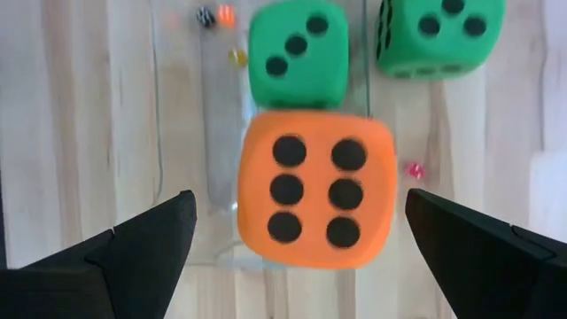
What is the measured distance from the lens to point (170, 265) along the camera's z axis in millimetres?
87

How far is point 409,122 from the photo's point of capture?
0.973ft

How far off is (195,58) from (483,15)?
0.858 feet

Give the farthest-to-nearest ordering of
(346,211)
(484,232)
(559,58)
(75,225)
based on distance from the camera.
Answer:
(75,225) > (559,58) > (346,211) > (484,232)

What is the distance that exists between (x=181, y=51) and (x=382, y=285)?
13.04 inches

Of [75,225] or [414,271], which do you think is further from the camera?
[75,225]

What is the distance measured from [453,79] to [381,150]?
0.691 feet

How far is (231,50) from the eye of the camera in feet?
1.01

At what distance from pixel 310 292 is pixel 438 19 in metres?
0.28

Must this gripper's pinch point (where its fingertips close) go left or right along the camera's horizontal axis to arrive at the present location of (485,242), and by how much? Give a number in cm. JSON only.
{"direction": "right", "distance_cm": 4.1}

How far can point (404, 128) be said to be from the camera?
297mm

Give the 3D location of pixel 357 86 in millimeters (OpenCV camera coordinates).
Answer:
(80, -76, 299)

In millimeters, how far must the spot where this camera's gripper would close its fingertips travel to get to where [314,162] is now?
38

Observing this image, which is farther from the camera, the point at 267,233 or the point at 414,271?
the point at 414,271

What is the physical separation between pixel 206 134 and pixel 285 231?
0.20m

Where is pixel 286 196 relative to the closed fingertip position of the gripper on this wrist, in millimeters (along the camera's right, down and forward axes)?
(-8, 0, 35)

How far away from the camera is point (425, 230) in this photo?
0.316 ft

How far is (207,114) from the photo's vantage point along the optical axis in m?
0.31

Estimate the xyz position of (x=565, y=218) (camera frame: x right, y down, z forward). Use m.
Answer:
(0.288, 0.059, 0.289)

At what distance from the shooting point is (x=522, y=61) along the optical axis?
285 mm

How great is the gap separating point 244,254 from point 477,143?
10.68 inches

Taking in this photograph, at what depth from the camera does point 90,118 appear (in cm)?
32.3

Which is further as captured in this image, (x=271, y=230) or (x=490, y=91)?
(x=490, y=91)

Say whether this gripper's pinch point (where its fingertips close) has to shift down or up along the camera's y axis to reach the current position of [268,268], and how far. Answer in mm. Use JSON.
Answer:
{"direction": "down", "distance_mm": 100}

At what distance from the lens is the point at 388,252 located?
305mm

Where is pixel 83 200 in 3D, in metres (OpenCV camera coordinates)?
(-0.225, 0.047, 0.328)

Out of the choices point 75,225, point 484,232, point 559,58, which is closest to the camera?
point 484,232
